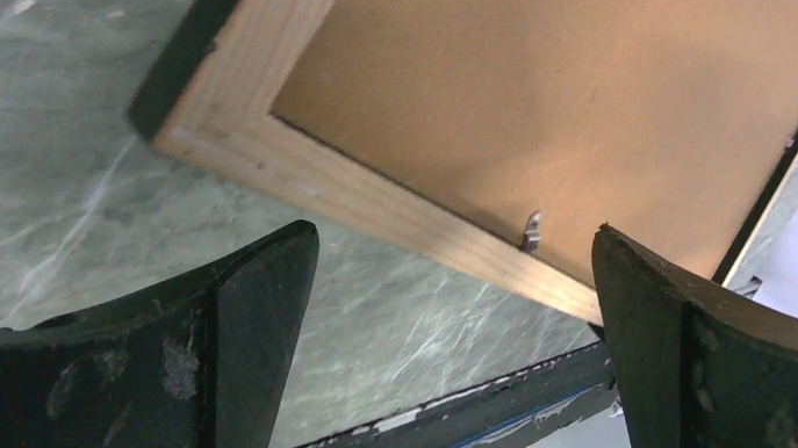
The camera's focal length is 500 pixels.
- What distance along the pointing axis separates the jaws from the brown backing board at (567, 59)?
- Approximately 10.5 cm
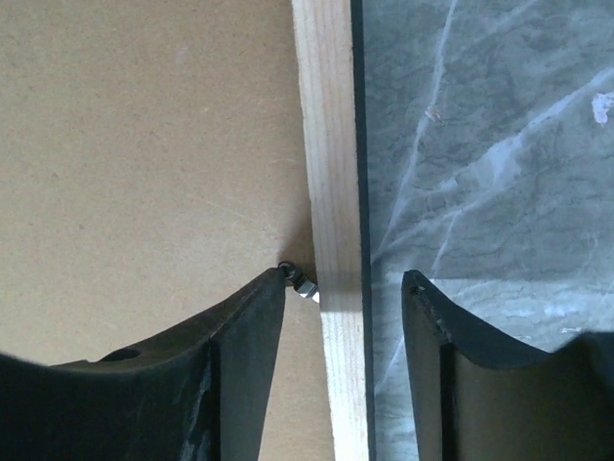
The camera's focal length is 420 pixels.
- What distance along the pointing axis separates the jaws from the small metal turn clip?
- Approximately 0.5 cm
